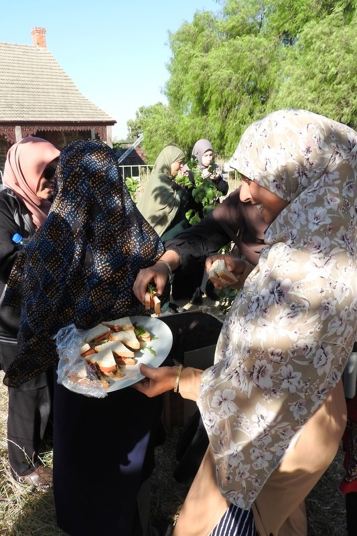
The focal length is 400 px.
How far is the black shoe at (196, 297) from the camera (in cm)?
603.1
